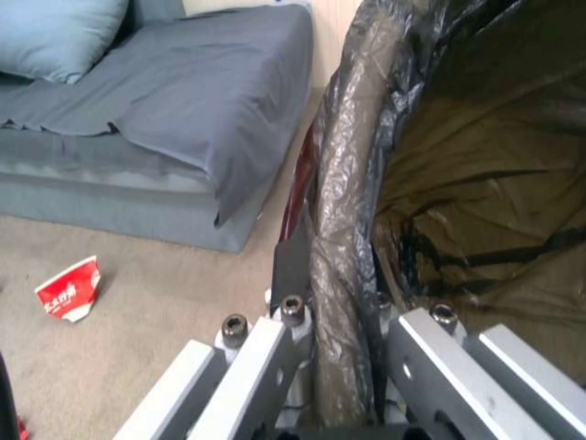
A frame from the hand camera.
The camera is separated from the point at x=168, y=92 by 77.6cm.
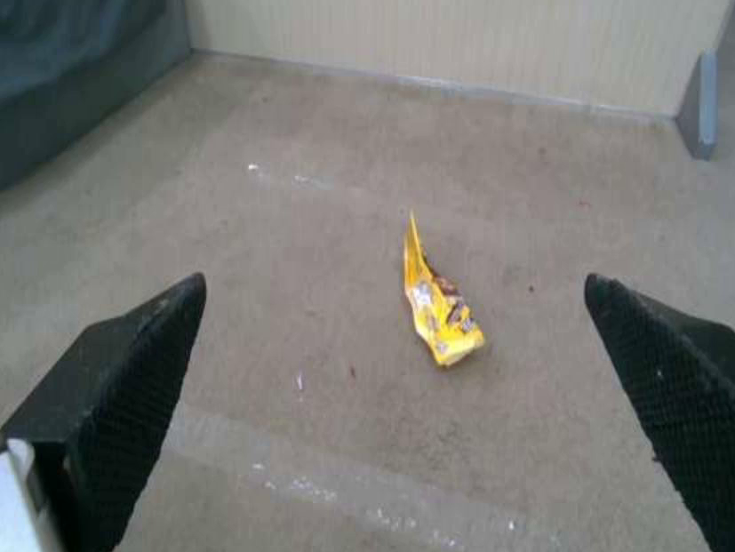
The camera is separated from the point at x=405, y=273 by 63.5cm.
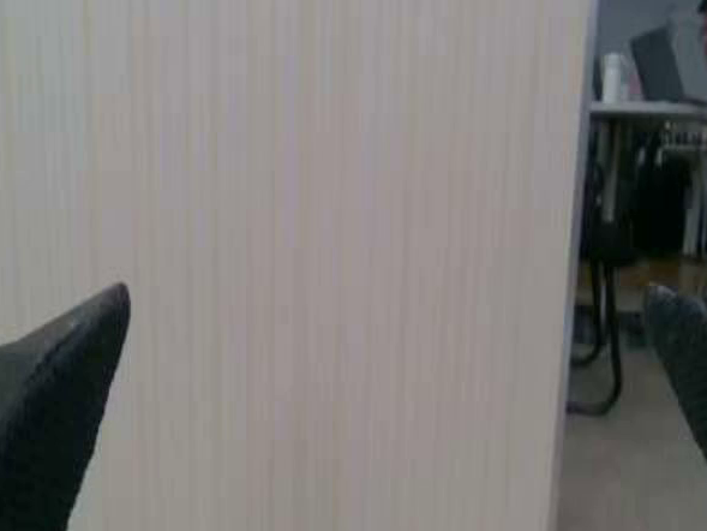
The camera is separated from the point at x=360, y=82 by 62.9cm.
